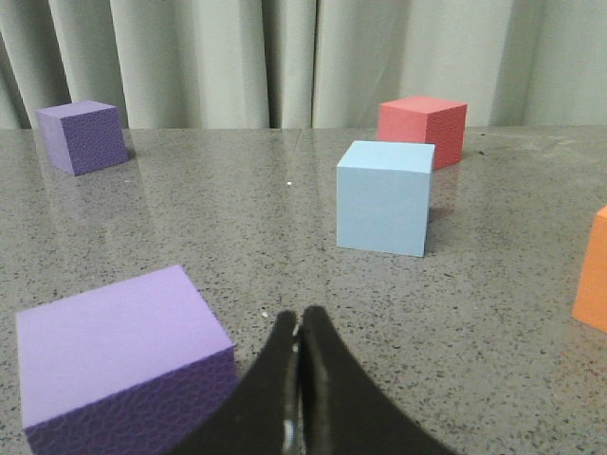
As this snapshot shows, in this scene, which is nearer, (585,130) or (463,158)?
(463,158)

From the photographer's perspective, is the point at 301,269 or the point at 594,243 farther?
the point at 301,269

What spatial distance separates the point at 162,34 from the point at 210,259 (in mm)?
418

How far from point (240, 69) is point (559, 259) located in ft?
1.44

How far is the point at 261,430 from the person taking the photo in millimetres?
67

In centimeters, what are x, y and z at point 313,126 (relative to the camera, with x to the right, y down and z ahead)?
(1.7, -12.2, 63.1)

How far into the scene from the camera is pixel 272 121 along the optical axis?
647 mm

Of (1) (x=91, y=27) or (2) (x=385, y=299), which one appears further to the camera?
(1) (x=91, y=27)

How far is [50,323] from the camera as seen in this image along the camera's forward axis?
16.3cm

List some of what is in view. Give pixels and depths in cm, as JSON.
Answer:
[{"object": "red cube", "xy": [424, 126], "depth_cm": 43.7}]

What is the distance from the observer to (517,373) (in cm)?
21.8

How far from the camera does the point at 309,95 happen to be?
61.5cm

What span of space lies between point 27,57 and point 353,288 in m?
0.59

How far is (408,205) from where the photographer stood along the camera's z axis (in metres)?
0.30

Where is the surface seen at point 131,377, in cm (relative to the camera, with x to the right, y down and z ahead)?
(-5.0, 4.8, 14.0)

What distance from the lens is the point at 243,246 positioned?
13.11 inches

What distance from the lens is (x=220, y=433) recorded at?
67 millimetres

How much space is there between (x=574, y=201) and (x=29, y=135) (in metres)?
0.64
